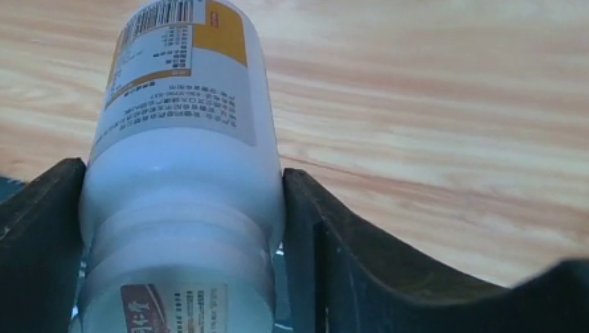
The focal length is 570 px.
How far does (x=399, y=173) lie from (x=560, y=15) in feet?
0.35

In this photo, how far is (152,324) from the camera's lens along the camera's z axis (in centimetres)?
11.4

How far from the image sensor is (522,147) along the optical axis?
11.19 inches

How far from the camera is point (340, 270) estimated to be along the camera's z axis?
0.08 meters

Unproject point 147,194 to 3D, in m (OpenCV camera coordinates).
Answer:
(-0.030, 0.006, 0.116)

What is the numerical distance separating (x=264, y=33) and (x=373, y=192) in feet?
0.34

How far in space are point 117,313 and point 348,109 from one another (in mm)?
204

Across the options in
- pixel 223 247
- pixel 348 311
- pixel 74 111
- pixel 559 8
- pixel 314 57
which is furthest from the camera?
pixel 74 111

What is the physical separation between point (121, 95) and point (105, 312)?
2.13 inches

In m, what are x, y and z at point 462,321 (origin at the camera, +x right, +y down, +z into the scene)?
(0.013, 0.012, 0.048)

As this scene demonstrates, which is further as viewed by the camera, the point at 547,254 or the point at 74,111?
the point at 74,111

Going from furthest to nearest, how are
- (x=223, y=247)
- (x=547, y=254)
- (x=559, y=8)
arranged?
1. (x=547, y=254)
2. (x=559, y=8)
3. (x=223, y=247)

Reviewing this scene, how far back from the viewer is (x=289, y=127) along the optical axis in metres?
0.31

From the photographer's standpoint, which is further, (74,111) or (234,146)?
(74,111)

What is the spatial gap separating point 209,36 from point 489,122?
17.0 centimetres

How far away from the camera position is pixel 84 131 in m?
0.35

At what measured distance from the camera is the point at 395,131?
297 millimetres

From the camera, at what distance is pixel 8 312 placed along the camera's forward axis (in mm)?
89

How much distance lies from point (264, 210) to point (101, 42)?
0.23 meters

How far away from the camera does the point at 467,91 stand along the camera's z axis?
27.5 cm

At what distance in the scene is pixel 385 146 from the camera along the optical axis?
0.994 feet

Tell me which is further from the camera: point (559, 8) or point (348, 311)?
point (559, 8)

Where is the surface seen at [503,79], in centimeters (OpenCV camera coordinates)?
(9.2, -4.0, 26.8)
